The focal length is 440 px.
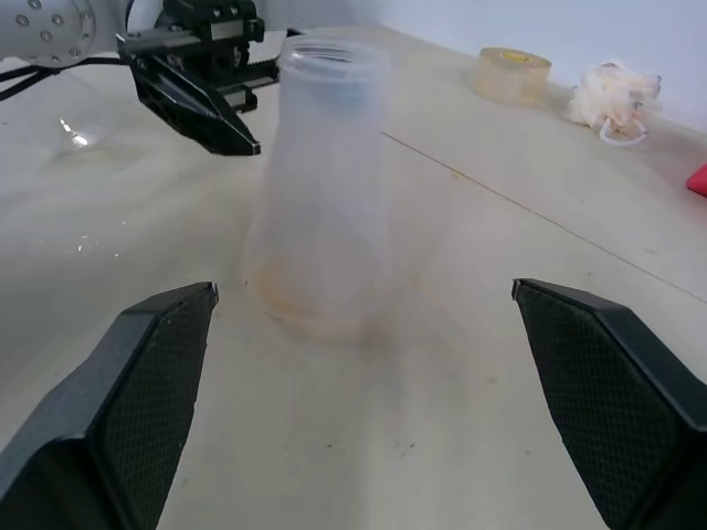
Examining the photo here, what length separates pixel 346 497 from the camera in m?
0.17

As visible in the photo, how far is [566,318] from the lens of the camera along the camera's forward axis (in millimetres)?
80

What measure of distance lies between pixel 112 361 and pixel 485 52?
67.0 cm

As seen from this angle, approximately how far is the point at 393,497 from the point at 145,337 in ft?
0.48

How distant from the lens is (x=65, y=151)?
36.1 cm

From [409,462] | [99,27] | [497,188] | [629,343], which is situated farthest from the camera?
[497,188]

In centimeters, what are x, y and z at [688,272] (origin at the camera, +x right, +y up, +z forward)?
(25.5, -0.5, 32.1)

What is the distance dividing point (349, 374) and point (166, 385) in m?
0.16

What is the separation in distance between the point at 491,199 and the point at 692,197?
0.22 meters

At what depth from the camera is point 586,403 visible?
0.07 m

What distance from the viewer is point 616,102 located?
1.665ft

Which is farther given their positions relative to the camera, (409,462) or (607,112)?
(607,112)

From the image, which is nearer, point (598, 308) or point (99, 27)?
point (598, 308)

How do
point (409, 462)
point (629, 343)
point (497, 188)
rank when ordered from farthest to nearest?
point (497, 188)
point (409, 462)
point (629, 343)

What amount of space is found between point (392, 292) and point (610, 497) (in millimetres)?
200

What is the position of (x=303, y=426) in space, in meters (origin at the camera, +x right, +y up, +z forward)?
(-0.020, -0.073, 0.197)

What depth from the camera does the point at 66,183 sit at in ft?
1.08

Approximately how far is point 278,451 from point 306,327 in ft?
0.23

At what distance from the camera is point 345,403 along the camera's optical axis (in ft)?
0.68

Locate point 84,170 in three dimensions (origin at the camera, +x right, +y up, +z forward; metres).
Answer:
(-0.209, 0.075, 0.344)

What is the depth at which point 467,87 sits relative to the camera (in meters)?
0.62

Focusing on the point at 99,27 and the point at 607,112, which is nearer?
the point at 99,27

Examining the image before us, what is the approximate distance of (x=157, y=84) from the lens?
204mm
